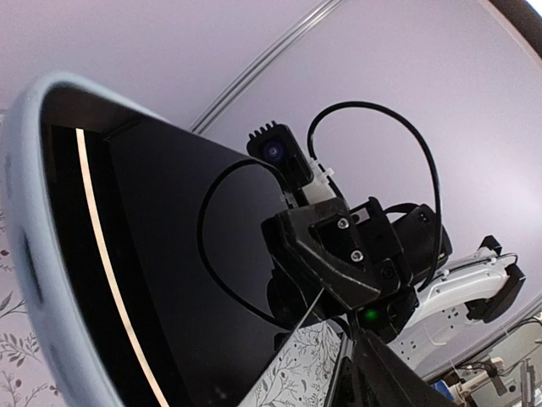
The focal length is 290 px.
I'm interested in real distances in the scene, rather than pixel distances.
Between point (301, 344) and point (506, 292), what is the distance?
1.329ft

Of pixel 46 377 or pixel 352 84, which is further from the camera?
pixel 352 84

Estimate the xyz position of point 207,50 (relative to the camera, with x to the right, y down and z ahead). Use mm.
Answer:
(-138, -335, 582)

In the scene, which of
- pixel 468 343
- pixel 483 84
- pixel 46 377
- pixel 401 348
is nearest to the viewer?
pixel 46 377

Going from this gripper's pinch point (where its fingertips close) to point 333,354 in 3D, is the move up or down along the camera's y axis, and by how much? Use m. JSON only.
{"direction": "down", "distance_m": 0.318}

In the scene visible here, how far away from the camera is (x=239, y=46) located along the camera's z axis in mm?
644

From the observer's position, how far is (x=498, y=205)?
0.581 metres

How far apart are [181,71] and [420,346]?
742mm

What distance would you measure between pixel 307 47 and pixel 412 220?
2.154ft

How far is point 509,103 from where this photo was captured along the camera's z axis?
1.794ft

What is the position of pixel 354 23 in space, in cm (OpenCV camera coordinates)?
(23.7, -48.4, 67.0)

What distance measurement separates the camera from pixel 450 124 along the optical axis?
2.010 feet

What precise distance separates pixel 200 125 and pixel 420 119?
0.612 meters

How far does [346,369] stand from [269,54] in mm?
835

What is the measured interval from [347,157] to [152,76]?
1.634 feet

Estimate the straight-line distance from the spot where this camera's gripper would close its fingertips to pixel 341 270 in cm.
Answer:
4.9

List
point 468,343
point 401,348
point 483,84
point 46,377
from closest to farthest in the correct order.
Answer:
point 46,377
point 401,348
point 483,84
point 468,343

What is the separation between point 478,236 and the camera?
605mm

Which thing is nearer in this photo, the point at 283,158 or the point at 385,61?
the point at 283,158

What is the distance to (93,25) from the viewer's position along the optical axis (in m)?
0.338

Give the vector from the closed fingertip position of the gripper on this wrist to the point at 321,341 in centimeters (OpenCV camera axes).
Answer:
(12.4, 28.0, 52.2)

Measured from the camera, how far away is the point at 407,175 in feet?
2.169

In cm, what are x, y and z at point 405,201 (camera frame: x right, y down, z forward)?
(34.1, 0.5, 66.7)

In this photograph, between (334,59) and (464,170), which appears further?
(334,59)

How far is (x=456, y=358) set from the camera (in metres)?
0.620

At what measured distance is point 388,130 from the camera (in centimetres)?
66.9

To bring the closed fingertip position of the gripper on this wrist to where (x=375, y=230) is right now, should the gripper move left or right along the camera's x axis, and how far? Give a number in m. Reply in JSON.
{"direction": "right", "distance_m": 0.067}
